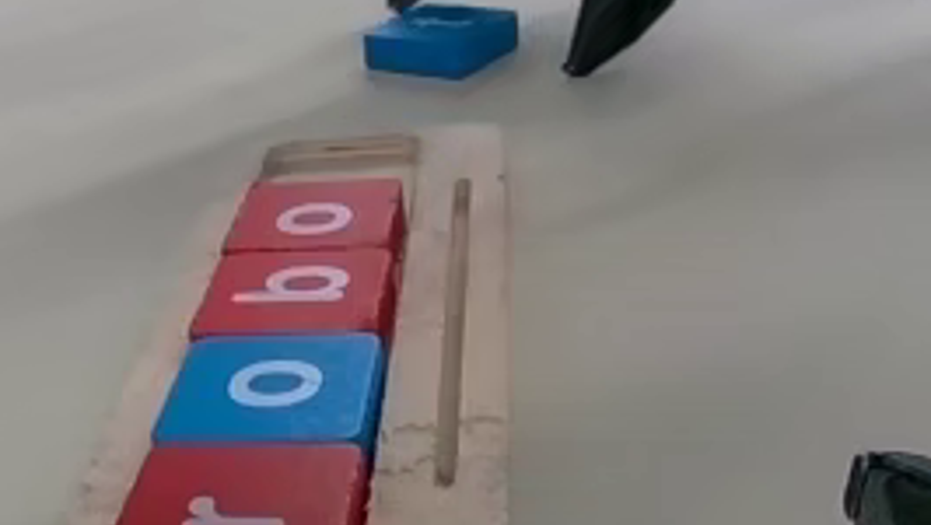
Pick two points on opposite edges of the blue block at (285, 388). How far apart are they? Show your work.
Real size ≈ 3.3 cm
Endpoints: (173, 387), (380, 390)
Size in the image = √((380 − 173)² + (390 − 387)²) = 207 px
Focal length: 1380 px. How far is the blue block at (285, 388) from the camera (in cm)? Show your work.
Distance = focal length × real size ÷ size in the image = 1380 × 3.3 ÷ 207 = 22.0 cm
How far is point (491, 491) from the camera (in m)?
0.192
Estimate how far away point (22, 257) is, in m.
0.290
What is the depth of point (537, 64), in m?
0.351
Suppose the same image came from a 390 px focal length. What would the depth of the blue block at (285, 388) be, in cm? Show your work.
Distance = focal length × real size ÷ size in the image = 390 × 3.3 ÷ 207 = 6.2 cm
